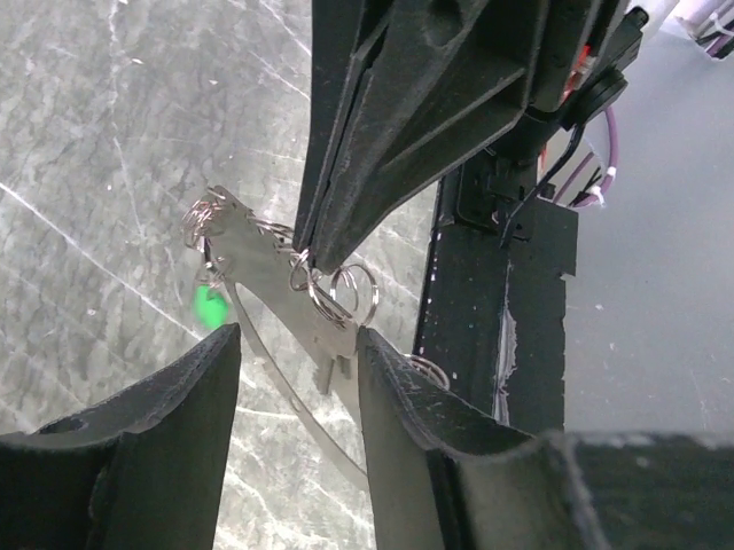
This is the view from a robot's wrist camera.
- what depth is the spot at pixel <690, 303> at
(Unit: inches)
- 17.8 inches.
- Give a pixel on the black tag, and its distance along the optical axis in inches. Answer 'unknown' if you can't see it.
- unknown
